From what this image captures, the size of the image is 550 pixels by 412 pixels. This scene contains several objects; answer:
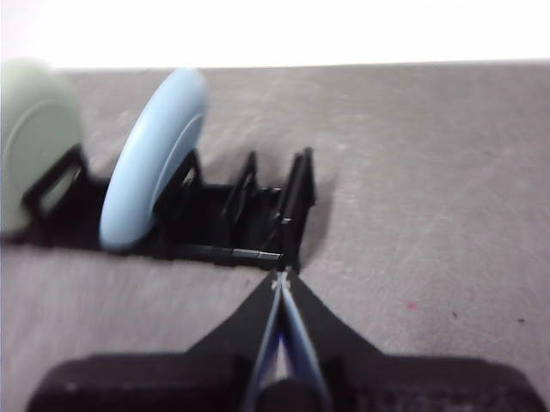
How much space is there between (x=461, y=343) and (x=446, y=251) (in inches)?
3.95

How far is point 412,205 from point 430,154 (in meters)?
0.10

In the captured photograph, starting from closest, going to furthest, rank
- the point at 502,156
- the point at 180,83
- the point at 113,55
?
the point at 180,83
the point at 502,156
the point at 113,55

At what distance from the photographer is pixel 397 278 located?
0.38 m

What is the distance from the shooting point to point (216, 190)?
485 millimetres

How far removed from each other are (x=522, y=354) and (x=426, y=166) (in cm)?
25.3

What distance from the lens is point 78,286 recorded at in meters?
0.42

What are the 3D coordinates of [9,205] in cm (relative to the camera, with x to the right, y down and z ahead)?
(-29.1, 0.1, 41.5)

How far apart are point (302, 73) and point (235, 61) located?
0.518 ft

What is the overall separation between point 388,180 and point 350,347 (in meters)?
0.43

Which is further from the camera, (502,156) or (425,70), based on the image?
(425,70)

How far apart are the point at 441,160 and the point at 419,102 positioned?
154 millimetres

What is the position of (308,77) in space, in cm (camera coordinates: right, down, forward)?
(4.9, -24.0, 73.1)

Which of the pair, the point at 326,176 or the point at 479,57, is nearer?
the point at 326,176

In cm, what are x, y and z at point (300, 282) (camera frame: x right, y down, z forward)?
(0.6, 2.4, 11.7)

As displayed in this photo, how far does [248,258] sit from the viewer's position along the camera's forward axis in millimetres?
402

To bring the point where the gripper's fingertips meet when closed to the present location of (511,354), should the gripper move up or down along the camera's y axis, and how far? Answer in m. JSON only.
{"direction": "down", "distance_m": 0.094}

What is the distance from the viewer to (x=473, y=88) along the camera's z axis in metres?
0.62

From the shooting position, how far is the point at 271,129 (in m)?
0.61

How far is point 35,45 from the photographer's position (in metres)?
0.89

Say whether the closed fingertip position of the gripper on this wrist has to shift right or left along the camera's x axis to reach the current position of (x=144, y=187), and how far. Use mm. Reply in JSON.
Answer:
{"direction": "left", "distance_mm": 119}

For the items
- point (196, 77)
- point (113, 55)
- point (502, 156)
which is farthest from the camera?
point (113, 55)

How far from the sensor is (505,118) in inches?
21.69

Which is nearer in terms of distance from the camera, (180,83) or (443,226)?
(180,83)

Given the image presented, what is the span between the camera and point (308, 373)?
84 millimetres

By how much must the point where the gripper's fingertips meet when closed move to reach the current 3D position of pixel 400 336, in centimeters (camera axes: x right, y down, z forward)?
(10.2, 8.8, 20.0)

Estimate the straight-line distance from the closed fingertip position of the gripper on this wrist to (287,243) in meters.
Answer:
0.23
